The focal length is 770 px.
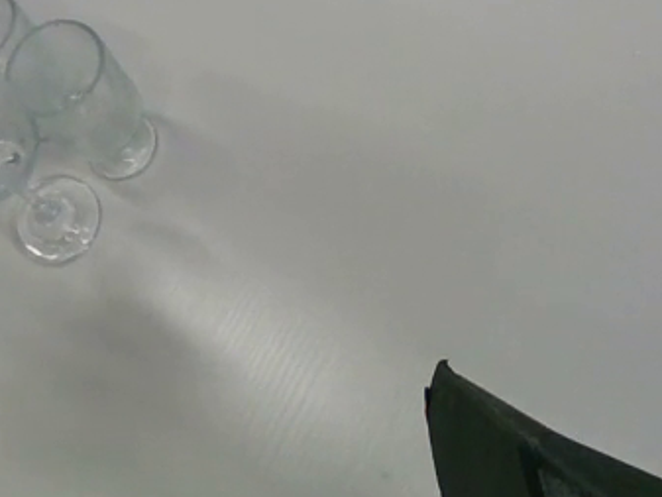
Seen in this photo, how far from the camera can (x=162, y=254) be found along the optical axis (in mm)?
541

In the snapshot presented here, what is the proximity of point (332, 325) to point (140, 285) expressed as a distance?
5.51 inches

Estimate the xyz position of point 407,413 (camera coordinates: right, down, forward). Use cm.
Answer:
(4.7, 10.3, 48.6)

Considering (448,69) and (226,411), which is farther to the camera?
(448,69)

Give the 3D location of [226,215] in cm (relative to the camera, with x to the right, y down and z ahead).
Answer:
(-7.5, -2.3, 54.4)

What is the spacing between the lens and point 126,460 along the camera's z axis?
0.50 metres

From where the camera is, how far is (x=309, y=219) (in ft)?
1.76

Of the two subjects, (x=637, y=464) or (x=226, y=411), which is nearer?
(x=637, y=464)

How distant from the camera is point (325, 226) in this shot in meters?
0.53

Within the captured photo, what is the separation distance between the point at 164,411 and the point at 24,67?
0.24 metres

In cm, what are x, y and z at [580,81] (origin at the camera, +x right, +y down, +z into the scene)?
(16.4, -11.1, 54.3)

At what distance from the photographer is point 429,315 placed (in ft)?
1.66

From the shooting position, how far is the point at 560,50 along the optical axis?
0.55m

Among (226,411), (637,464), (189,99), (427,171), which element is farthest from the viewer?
(189,99)

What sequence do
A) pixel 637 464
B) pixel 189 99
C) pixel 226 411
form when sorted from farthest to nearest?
pixel 189 99 → pixel 226 411 → pixel 637 464

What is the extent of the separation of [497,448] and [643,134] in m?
0.46

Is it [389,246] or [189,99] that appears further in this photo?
[189,99]

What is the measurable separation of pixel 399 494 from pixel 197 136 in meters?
0.29

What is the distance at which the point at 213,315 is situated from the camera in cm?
52.2

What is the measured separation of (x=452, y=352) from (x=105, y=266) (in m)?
0.25

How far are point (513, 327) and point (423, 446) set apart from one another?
3.70 inches

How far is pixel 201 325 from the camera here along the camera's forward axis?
1.709 feet

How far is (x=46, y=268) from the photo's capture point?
1.800 feet
